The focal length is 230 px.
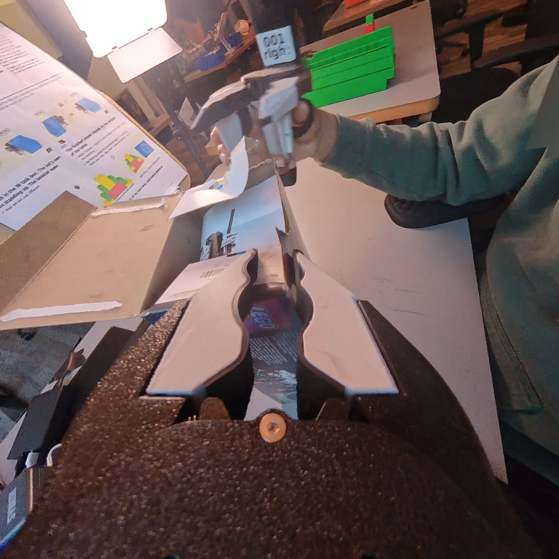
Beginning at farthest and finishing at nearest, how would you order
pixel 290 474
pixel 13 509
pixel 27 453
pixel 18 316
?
pixel 27 453 → pixel 13 509 → pixel 18 316 → pixel 290 474

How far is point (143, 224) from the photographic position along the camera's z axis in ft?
0.650

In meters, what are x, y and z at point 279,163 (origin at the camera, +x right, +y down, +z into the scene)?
(0.001, -0.149, 0.300)

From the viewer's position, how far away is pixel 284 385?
209 millimetres

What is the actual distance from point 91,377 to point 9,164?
384 mm

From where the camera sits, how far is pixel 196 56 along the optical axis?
9.051 ft

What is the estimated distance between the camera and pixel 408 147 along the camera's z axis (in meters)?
0.345

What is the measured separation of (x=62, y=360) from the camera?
156.7 cm

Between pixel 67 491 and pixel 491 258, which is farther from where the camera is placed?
pixel 491 258

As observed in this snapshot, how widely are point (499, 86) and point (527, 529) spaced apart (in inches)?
56.83

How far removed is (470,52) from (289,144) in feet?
4.973

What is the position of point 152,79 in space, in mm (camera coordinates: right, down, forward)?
(-341, -536, 628)

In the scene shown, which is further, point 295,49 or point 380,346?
point 295,49

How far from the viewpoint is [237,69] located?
2963mm

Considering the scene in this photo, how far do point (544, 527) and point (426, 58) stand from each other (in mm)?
1077

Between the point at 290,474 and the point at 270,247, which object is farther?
the point at 270,247

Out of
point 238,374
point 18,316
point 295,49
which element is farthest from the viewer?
point 295,49

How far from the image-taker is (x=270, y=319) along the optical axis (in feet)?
0.443

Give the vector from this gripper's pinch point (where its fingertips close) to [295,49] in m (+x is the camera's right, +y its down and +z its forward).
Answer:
(0.018, -0.245, 0.112)

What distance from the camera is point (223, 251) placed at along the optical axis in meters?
0.171

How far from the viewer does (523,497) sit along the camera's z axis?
0.688 ft

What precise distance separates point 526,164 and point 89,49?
34.21 inches

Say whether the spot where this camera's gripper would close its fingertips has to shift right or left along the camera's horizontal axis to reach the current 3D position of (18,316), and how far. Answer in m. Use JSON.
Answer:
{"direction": "left", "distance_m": 0.166}

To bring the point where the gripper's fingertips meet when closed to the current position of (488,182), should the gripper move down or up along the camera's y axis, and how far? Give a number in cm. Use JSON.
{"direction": "up", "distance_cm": 13.0}

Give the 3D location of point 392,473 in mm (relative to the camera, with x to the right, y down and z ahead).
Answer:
(22, 38, 45)

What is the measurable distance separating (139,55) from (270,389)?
832mm

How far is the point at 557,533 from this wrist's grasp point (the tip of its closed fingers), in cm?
32.0
